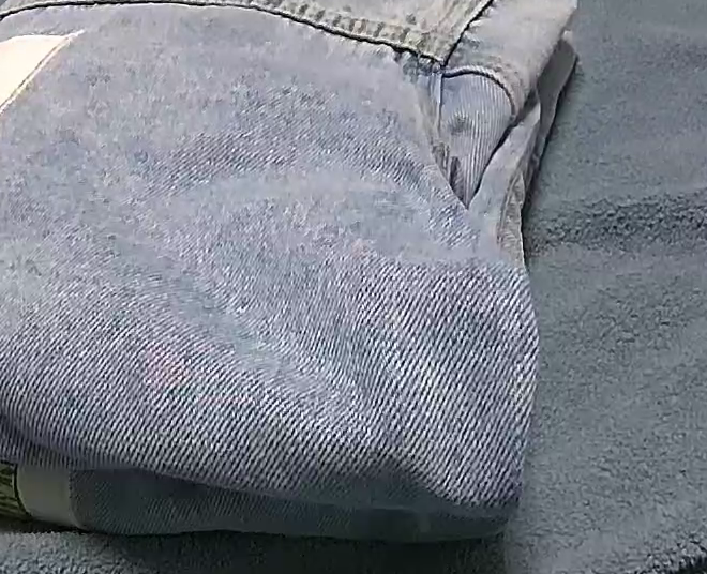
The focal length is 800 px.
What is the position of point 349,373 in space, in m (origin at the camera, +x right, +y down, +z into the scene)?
(-0.001, 0.015, 0.137)

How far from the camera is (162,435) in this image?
133 millimetres

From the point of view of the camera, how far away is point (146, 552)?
0.161 meters

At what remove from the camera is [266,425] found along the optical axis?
0.430 ft

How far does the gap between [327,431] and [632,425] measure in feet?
0.242

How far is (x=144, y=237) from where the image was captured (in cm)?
15.9

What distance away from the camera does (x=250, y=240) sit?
0.520 ft

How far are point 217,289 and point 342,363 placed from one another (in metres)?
0.028

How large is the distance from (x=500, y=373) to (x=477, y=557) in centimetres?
4.2

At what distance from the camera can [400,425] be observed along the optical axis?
0.436 feet

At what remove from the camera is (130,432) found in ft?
0.440

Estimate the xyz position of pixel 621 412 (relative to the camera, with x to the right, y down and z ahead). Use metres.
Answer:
(0.059, 0.026, 0.167)

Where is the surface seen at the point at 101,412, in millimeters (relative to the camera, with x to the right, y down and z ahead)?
(-45, 22, 135)

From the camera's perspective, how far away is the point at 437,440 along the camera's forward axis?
0.133m

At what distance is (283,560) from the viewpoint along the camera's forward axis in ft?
0.520
